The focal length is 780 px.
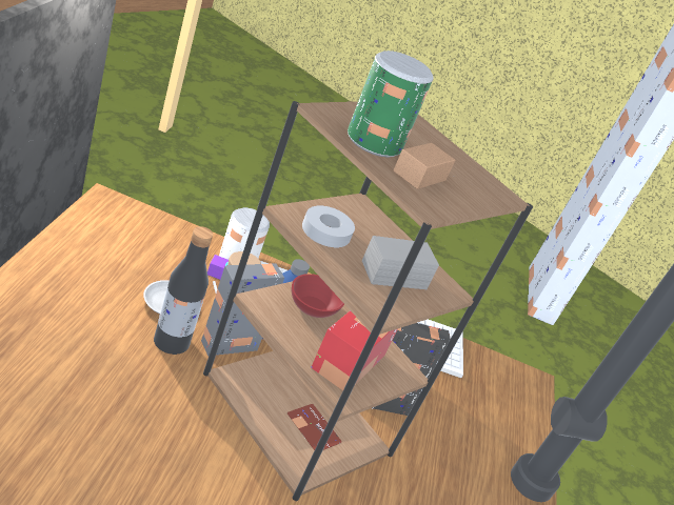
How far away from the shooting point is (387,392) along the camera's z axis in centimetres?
111.7

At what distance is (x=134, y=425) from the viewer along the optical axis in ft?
3.761

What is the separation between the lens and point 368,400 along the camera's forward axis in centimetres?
109.2

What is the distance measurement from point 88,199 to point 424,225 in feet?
2.961

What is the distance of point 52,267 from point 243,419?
0.440 meters

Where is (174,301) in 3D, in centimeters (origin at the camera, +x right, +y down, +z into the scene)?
(-25.4, 7.7, 122.3)

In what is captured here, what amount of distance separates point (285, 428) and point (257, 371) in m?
0.122

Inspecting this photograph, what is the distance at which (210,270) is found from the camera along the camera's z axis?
4.814ft

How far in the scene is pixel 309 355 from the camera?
1.127 metres

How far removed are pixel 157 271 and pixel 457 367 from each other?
0.589 metres

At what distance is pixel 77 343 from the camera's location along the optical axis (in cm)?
123.6

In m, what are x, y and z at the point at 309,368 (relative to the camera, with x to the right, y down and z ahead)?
(-0.040, 0.165, 1.104)

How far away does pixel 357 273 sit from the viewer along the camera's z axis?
103.6cm

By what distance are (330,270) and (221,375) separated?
1.164ft

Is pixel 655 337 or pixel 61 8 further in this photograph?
pixel 61 8

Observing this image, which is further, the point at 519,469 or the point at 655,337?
the point at 519,469

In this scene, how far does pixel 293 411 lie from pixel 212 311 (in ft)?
0.692

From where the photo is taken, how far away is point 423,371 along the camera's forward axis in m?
1.284

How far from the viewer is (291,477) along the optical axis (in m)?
1.153

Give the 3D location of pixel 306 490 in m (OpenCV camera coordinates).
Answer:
(-0.044, 0.351, 1.144)
